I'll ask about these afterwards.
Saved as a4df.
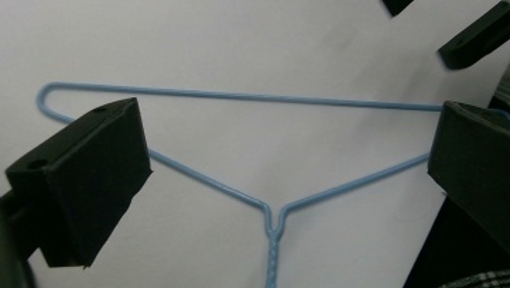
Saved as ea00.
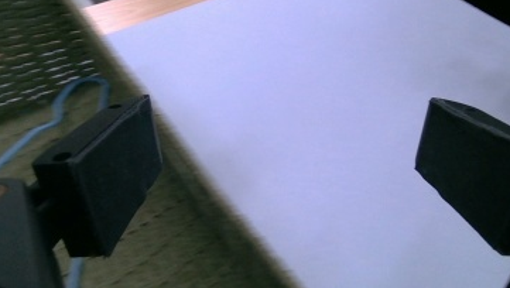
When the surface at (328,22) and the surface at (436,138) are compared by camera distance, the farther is the surface at (328,22).
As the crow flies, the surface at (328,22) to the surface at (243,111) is 23 cm.
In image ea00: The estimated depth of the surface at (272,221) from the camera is 28 cm.
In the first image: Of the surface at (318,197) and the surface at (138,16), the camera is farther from the surface at (138,16).
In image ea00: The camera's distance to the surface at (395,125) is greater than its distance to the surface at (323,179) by 5 cm.
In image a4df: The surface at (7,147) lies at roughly 23 cm from the camera.
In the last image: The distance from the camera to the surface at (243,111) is 35 cm.
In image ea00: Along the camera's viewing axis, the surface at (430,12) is 51 cm out.
